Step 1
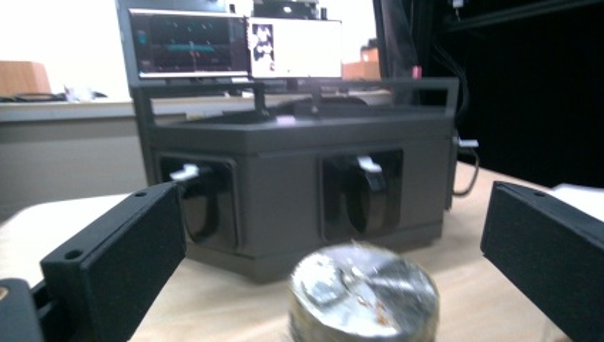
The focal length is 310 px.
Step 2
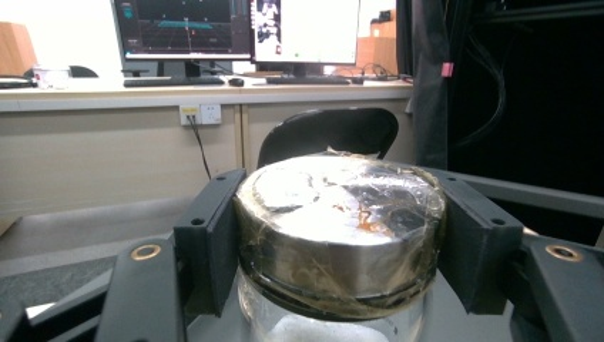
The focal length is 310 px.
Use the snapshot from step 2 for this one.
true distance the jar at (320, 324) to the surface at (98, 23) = 382cm
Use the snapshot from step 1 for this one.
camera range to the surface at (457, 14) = 140cm
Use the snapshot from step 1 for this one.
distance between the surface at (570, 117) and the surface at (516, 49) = 36cm
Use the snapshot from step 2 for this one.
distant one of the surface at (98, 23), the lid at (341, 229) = the surface at (98, 23)
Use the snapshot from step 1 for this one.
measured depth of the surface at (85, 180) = 145cm
